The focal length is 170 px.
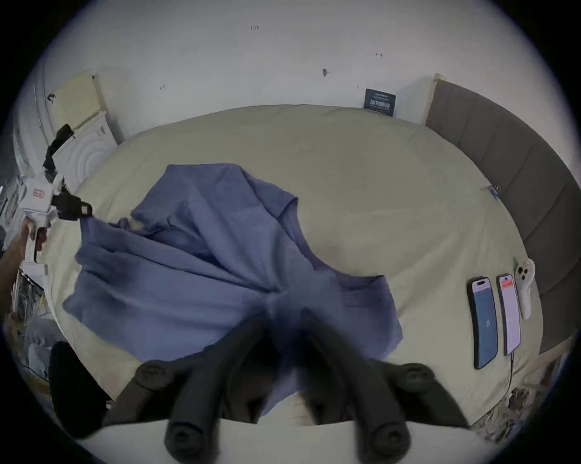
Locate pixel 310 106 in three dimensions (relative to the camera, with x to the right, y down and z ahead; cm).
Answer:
(9.5, -59.3, 66.3)

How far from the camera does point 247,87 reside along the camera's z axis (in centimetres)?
67.2

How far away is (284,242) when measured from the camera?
0.619ft

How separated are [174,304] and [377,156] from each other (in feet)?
1.524

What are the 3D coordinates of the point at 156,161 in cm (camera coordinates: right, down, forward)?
(-41.9, -22.4, 40.2)

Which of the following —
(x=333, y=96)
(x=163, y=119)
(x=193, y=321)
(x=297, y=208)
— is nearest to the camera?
(x=193, y=321)

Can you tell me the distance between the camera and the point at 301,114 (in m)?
0.554

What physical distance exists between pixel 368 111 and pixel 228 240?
863 mm

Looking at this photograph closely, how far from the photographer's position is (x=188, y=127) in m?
0.605

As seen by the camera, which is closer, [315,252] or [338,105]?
[315,252]

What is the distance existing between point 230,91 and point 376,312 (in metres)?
1.083

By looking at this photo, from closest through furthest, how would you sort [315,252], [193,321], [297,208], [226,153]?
[193,321] < [315,252] < [297,208] < [226,153]

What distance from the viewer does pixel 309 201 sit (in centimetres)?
26.0

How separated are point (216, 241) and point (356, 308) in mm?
171

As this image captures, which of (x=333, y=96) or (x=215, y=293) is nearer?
(x=215, y=293)

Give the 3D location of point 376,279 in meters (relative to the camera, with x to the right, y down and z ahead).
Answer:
(0.100, 0.055, 0.180)

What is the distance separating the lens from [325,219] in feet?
0.779

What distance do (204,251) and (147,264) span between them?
0.300 ft

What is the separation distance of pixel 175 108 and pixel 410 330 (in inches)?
54.15

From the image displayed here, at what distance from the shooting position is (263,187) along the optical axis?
0.794ft

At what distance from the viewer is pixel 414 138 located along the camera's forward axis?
43.2 cm

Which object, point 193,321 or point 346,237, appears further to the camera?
point 346,237

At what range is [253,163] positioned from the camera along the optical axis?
33.2 cm
